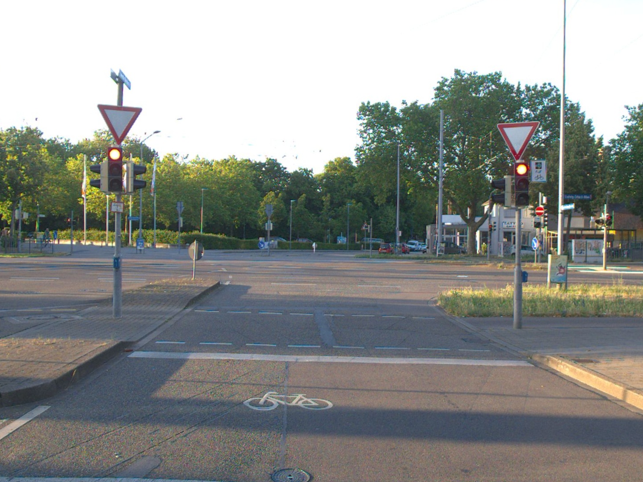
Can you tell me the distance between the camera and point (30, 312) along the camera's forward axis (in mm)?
15178

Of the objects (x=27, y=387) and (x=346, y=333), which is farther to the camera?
(x=346, y=333)

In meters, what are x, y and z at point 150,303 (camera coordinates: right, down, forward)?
(-3.90, 1.35, 16.54)

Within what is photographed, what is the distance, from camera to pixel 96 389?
7605mm

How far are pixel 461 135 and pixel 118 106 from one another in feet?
192

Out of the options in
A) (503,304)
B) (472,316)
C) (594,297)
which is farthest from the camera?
(594,297)

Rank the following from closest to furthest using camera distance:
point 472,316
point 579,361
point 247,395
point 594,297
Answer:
1. point 247,395
2. point 579,361
3. point 472,316
4. point 594,297

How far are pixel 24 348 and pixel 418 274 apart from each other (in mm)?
22904

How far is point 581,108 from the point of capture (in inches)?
2375

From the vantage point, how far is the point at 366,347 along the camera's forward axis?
445 inches

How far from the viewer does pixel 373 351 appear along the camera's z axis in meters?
10.9

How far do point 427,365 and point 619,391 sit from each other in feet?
8.06

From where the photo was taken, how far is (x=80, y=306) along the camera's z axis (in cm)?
1665

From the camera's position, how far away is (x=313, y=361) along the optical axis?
9671mm

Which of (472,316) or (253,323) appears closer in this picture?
(253,323)

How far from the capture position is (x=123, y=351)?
10.1 m

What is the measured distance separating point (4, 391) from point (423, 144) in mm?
59854

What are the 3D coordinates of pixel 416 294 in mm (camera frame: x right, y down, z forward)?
(2911, 1566, 22067)

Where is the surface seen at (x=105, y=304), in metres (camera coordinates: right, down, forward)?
(-4.84, 1.37, 16.18)

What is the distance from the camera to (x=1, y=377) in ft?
24.3

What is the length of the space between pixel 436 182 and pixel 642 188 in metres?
18.6

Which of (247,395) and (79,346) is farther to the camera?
(79,346)

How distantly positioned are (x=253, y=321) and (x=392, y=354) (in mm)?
4268
